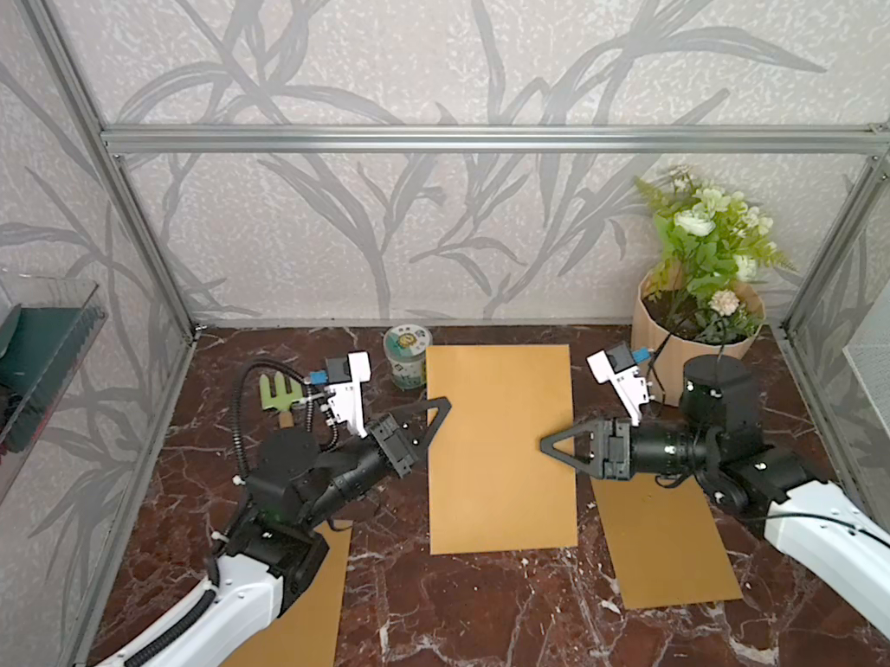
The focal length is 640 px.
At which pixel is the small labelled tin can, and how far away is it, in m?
(407, 345), 1.086 m
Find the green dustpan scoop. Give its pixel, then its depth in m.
(31, 349), 0.767 m
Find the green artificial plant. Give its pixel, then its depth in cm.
(713, 249), 92.6 cm
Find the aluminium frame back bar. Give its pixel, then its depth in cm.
(509, 137), 97.0 cm
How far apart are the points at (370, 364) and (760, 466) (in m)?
0.397
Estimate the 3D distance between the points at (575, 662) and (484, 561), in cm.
18.2
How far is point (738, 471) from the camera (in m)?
0.590
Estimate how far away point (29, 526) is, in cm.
84.1
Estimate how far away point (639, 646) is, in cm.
85.4
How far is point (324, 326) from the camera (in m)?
1.235
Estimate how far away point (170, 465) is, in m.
1.035
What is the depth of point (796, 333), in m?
1.254
